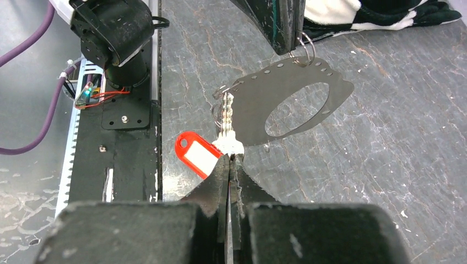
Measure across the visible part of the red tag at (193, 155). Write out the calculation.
Actual size ≈ 2.1 cm
Opposite edges: (185, 165), (206, 140)
Size in pixels = √((206 − 185)² + (165 − 140)²) = 33 px
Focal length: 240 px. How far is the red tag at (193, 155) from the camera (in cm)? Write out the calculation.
Depth = focal length × actual size ÷ size in pixels = 240 × 2.1 ÷ 33 = 15.3 cm
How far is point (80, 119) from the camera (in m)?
0.356
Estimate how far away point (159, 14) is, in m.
0.472
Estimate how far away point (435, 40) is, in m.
0.523
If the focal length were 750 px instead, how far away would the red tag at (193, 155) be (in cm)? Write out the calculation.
Depth = focal length × actual size ÷ size in pixels = 750 × 2.1 ÷ 33 = 47.7 cm
